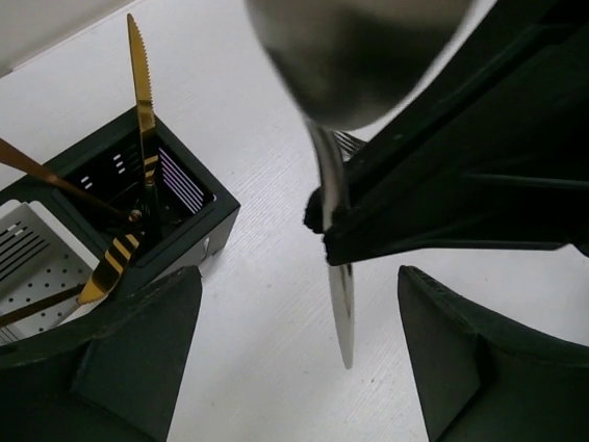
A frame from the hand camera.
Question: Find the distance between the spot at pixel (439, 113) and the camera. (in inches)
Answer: 3.6 inches.

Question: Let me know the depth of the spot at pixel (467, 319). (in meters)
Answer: 0.088 meters.

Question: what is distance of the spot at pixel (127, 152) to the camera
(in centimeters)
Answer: 31.0 centimeters.

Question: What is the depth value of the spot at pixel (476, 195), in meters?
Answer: 0.103 meters.

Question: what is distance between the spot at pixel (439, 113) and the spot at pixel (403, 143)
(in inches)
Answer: 0.4 inches.

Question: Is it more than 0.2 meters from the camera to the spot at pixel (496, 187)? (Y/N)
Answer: N.

